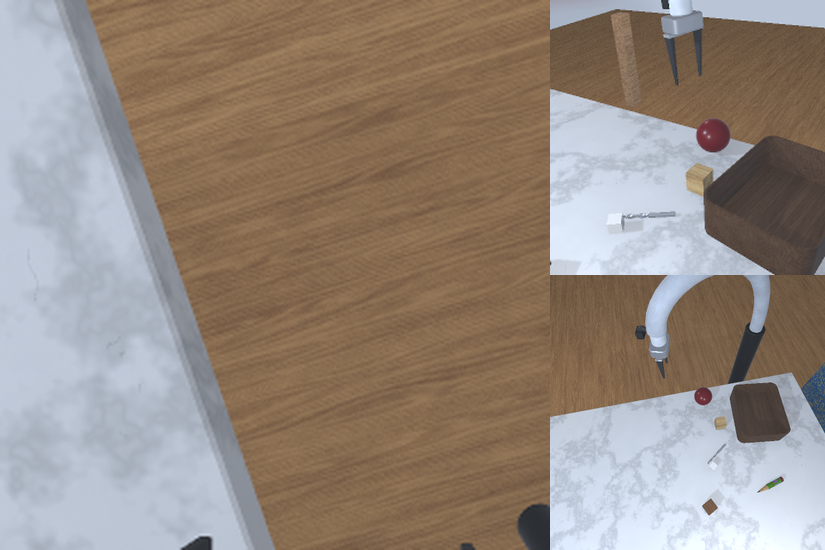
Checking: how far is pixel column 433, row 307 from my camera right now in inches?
42.6 inches
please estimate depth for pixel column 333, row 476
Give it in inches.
43.2 inches
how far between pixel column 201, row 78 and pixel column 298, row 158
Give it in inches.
8.9 inches
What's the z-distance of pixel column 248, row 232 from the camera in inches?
45.9 inches
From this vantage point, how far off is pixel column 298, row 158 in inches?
45.5 inches
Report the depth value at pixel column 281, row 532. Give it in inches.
43.7 inches
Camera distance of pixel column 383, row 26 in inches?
44.9 inches
